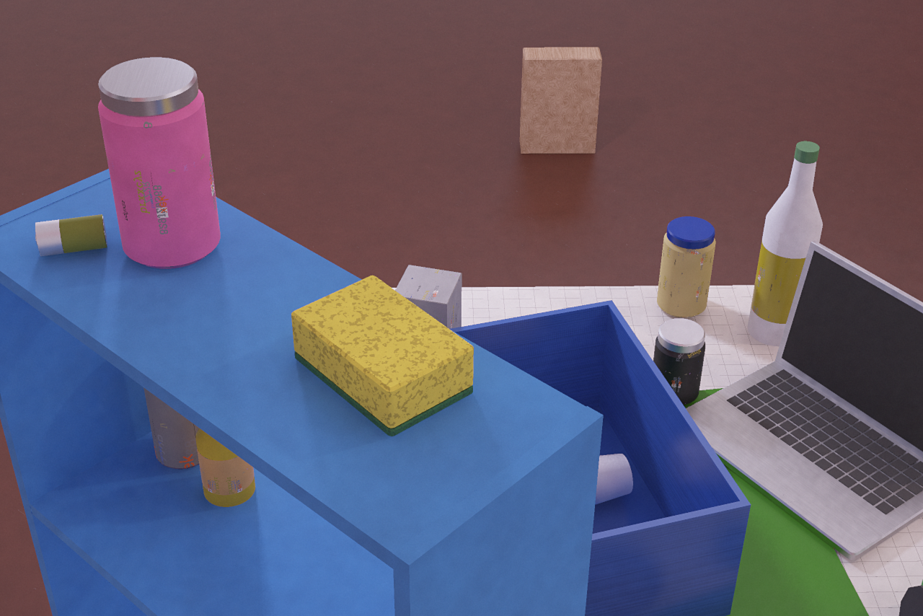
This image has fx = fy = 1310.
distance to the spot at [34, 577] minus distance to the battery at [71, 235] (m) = 1.50
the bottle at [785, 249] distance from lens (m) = 1.76
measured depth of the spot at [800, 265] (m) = 1.78
